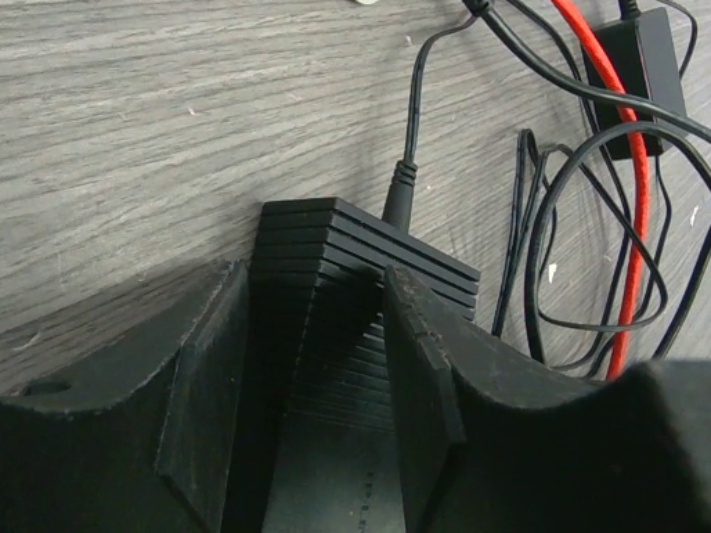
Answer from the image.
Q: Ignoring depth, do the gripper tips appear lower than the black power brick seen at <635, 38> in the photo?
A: Yes.
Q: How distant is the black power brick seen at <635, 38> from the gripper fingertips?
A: 240 millimetres away.
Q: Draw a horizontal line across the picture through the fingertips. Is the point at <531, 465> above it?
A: No.
